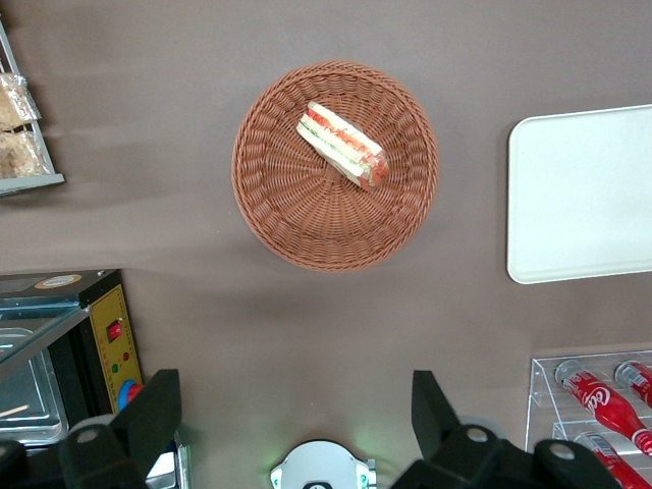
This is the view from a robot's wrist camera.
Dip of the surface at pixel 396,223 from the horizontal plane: 51°
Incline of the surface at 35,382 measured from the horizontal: 8°
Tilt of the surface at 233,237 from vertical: 90°
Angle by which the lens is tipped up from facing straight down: 15°
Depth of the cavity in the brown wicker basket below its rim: 5cm
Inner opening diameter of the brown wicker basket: 27cm
